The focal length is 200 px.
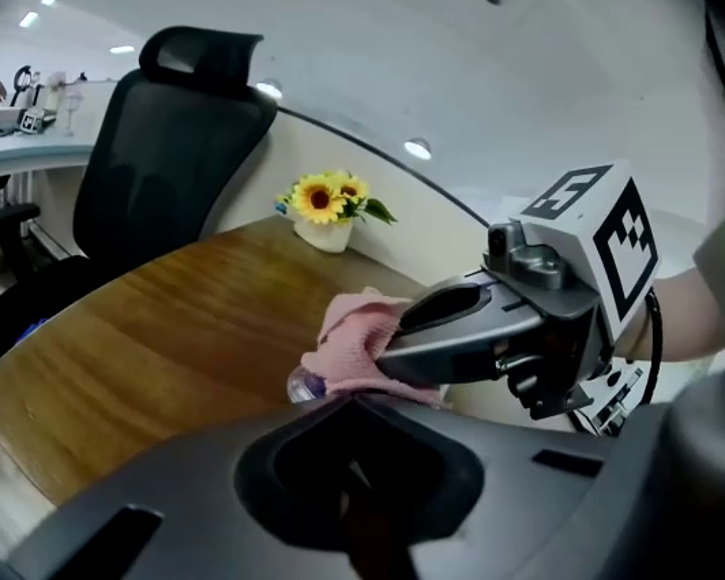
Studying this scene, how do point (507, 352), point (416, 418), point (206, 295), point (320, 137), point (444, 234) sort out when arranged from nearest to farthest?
point (416, 418) < point (507, 352) < point (206, 295) < point (320, 137) < point (444, 234)

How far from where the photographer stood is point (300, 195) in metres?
0.36

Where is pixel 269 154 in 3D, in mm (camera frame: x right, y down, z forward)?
(-245, -364, 463)

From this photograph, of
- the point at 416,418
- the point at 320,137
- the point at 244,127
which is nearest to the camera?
the point at 416,418

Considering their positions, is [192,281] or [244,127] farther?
[244,127]

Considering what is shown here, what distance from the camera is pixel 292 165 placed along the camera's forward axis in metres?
0.48

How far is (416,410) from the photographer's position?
79 millimetres

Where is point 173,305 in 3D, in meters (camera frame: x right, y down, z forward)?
(-0.151, 0.012, 0.128)

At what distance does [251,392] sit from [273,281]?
148 millimetres

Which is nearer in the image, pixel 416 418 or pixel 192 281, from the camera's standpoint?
pixel 416 418

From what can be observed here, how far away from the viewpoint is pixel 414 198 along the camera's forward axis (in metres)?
0.55

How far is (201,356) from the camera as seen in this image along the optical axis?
0.363 feet

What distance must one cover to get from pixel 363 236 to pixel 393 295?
0.24 meters

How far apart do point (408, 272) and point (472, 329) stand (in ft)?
1.78

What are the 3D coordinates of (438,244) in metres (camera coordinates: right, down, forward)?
(0.230, -0.137, 0.605)

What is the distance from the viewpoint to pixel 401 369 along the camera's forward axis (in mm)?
113

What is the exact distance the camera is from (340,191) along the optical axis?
35.7 cm

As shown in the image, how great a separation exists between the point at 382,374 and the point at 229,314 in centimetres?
13.5

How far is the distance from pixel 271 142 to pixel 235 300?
506 millimetres

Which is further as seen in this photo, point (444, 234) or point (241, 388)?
point (444, 234)

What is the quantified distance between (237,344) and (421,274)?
1.905 ft

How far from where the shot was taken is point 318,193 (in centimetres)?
36.6

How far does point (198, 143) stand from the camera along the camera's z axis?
1.084 feet
